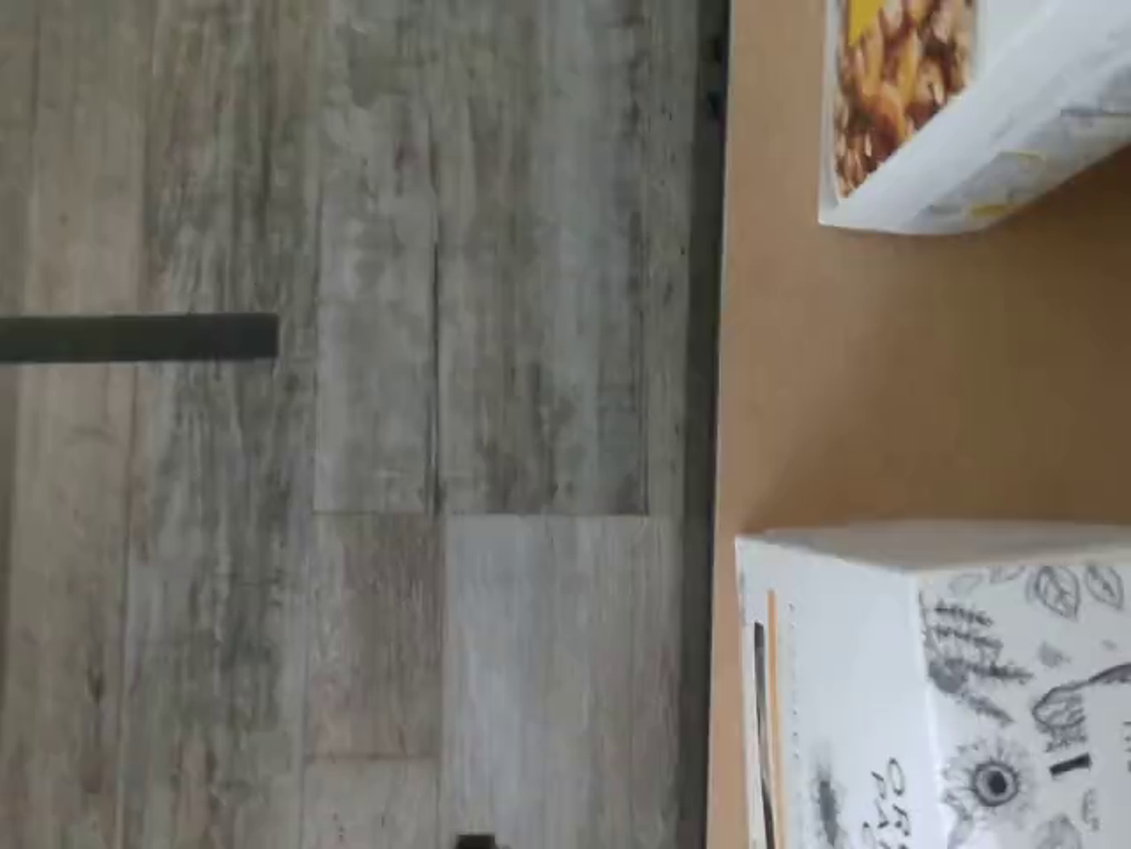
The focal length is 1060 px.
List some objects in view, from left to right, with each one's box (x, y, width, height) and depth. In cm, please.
1. white food box: [737, 522, 394, 327], 17.8 cm
2. white food box: [818, 0, 313, 233], 26.1 cm

